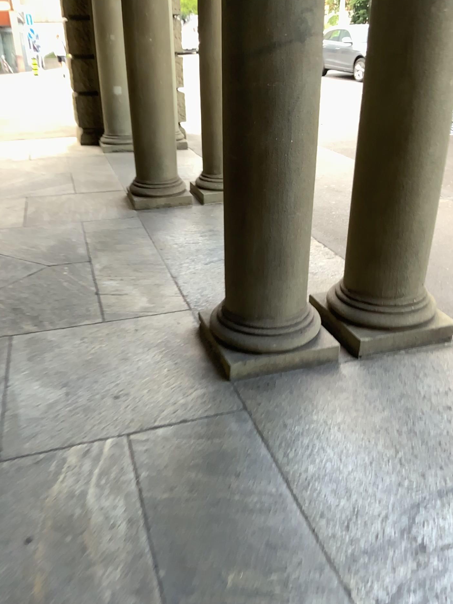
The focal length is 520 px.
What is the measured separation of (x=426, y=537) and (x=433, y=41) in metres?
1.88

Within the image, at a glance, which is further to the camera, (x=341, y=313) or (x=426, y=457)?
(x=341, y=313)

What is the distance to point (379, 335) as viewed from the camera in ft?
8.66

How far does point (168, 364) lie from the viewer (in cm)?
258

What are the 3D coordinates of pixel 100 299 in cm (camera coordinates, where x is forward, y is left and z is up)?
(322, 78, 2)

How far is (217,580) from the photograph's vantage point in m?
1.54

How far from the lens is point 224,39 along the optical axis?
203 centimetres

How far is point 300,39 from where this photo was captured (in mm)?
1919

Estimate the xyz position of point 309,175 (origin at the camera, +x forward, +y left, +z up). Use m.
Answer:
(2.21, -0.35, 0.54)

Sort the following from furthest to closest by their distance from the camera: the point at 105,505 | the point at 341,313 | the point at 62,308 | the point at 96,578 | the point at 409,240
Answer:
the point at 62,308, the point at 341,313, the point at 409,240, the point at 105,505, the point at 96,578

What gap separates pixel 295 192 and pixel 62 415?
137 centimetres

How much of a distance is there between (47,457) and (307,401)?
43.4 inches

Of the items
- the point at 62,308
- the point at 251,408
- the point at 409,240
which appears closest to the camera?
the point at 251,408

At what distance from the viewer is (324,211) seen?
4638 mm

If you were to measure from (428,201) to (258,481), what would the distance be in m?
1.48

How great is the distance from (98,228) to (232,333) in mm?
2401

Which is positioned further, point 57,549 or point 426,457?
point 426,457

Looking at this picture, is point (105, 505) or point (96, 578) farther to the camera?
point (105, 505)

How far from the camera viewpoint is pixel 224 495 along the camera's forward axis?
182cm

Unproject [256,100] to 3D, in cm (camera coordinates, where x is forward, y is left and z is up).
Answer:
(203, -12, 79)

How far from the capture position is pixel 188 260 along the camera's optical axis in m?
3.80

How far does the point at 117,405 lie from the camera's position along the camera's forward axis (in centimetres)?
228

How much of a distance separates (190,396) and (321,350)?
0.69 m
